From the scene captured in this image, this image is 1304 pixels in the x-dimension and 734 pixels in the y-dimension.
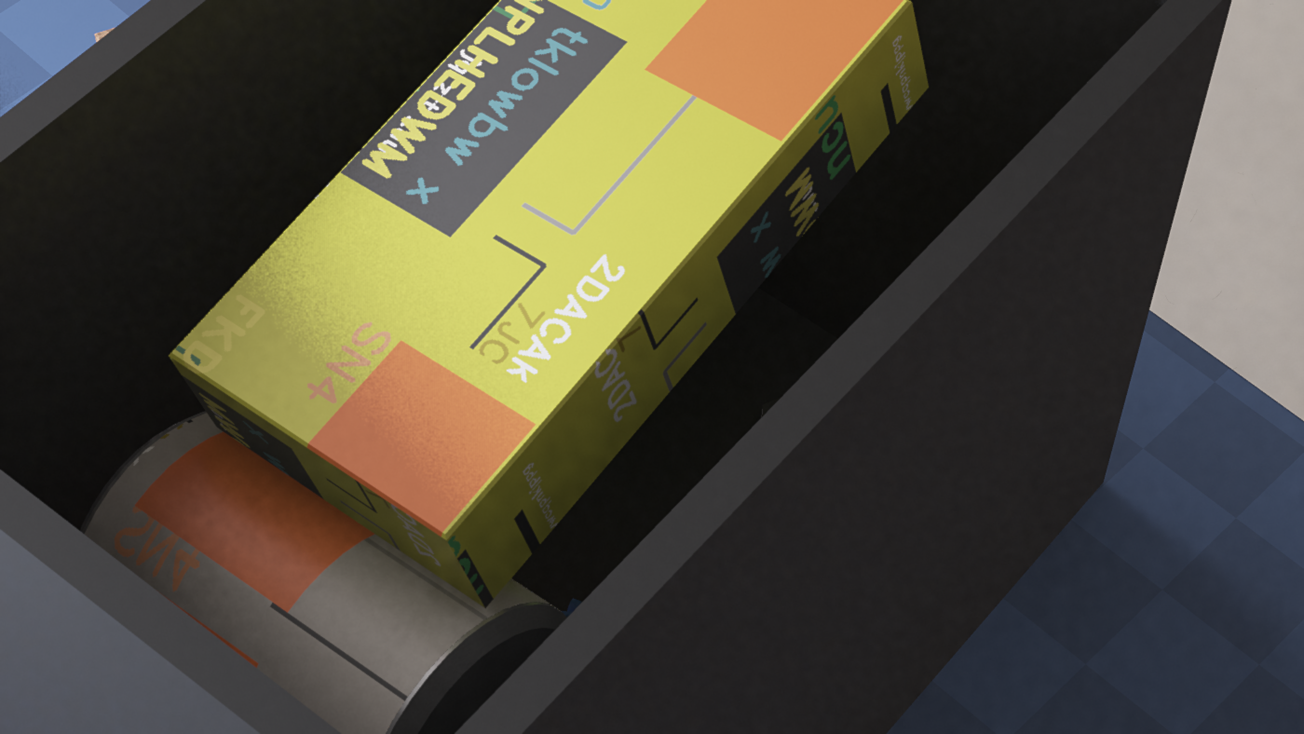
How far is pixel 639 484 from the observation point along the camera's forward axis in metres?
0.827

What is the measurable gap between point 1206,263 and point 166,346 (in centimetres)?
108.8

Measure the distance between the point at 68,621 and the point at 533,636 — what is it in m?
0.110

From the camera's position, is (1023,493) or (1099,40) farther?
(1023,493)

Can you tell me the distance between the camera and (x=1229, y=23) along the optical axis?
71.43 inches

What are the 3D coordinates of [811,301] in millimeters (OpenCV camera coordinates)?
(51, -21, 856)

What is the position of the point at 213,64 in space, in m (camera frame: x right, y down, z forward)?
(-0.109, -0.075, 0.666)

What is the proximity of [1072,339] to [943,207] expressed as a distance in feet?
0.267

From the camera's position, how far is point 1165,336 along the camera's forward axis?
0.866 m

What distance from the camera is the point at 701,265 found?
0.618 metres

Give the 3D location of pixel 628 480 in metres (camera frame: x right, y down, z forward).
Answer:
(-0.007, 0.035, 0.828)

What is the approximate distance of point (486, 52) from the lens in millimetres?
657

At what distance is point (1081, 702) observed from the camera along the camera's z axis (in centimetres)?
78.7

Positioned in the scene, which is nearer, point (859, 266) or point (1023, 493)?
point (1023, 493)

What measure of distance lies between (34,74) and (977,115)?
36.0 centimetres

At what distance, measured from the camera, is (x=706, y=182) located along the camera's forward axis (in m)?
0.622

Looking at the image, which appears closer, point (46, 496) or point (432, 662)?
point (432, 662)

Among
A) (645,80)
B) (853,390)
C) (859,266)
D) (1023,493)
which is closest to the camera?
(853,390)

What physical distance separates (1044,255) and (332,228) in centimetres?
17.1

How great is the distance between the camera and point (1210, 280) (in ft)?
5.526

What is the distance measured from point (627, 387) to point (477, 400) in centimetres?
3.7

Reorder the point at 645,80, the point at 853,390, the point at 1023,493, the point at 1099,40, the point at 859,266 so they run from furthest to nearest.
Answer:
the point at 859,266 > the point at 1023,493 > the point at 1099,40 > the point at 645,80 > the point at 853,390

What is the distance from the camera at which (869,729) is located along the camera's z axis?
29.97 inches
